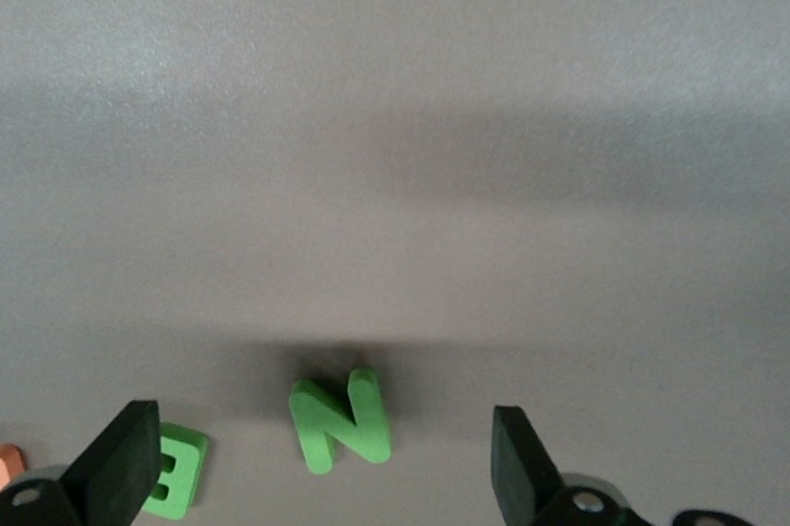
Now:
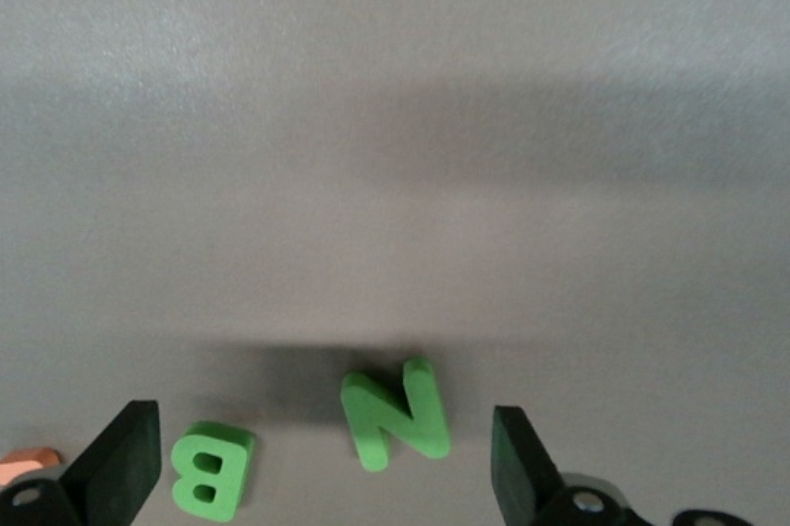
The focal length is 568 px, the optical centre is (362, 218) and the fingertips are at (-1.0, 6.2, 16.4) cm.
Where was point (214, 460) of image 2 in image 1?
[168, 460]
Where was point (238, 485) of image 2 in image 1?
[190, 484]
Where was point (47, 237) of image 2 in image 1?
[20, 242]
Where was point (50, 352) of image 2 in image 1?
[18, 352]
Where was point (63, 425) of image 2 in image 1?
[26, 423]
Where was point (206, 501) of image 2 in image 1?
[159, 499]
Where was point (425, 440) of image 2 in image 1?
[367, 445]
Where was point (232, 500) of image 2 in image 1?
[184, 498]
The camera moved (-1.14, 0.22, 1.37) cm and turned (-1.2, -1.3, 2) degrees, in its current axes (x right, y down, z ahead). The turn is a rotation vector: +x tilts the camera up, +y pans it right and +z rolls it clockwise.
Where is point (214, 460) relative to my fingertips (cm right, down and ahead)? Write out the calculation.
Match in image 1: (168, 460)
Lens distortion: small
Corrected for the turn = (168, 460) rotated by (1.2, 1.3, -2) degrees = (192, 451)
Shift in x = 192 - 214 = -22 px
Pixels from centre = 192 - 362 = -170 px
Depth = (focal length · move right - pixels from centre · move ahead) / shift = (568 · (-1.14) - (-170) · 1.37) / (-22) = (-647.52 - (-232.9)) / (-22) = -414.62 / (-22) = 18.8 cm
Right of the camera = (x - centre x) · depth / focal length = (214 - 362) · 18.8 / 568 = -4.9 cm
Down from the camera = (y - centre y) · depth / focal length = (460 - 218) · 18.8 / 568 = 8.0 cm
From the fingertips = (right, down, depth) - fingertips = (-4.9, 8.0, 18.8) - (-1.0, 6.2, 16.4) = (-3.9, 1.8, 2.4) cm
Between the fingers? no
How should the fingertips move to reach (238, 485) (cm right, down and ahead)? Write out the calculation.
Match in image 1: (190, 484)
Lens distortion: small
Corrected for the turn = (190, 484) rotated by (1.2, 1.3, -2) degrees = (215, 474)
Shift in x = 215 - 238 = -23 px
Pixels from centre = 215 - 362 = -147 px
Depth = (focal length · move right - pixels from centre · move ahead) / shift = (568 · (-1.14) - (-147) · 1.37) / (-23) = (-647.52 - (-201.39)) / (-23) = -446.13 / (-23) = 19.4 cm
Right of the camera = (x - centre x) · depth / focal length = (238 - 362) · 19.4 / 568 = -4.2 cm
Down from the camera = (y - centre y) · depth / focal length = (485 - 218) · 19.4 / 568 = 9.1 cm
From the fingertips = (right, down, depth) - fingertips = (-4.2, 9.1, 19.4) - (-1.0, 6.2, 16.4) = (-3.2, 2.9, 3.0) cm
Between the fingers? no
